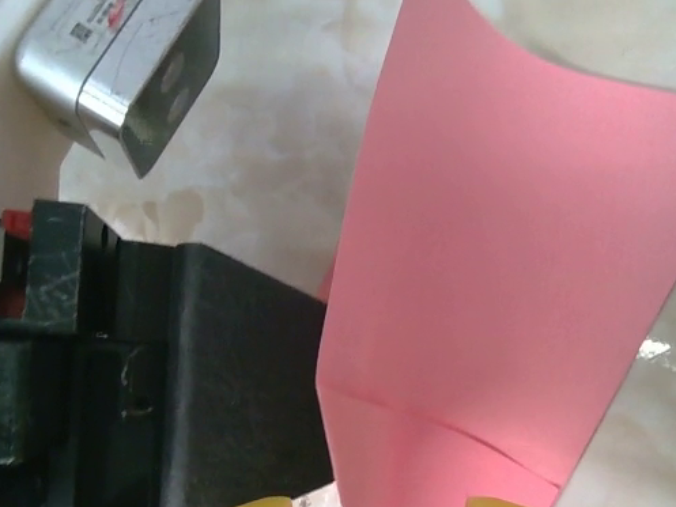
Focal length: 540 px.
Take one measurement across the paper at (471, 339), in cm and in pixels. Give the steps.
Real span ≈ 8.8 cm
Edges: (332, 282), (613, 397)
Span in pixels = √((613 − 332)² + (397 − 282)²) = 304 px
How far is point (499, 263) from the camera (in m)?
0.145
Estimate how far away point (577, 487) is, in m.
0.133
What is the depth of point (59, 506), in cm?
9.3
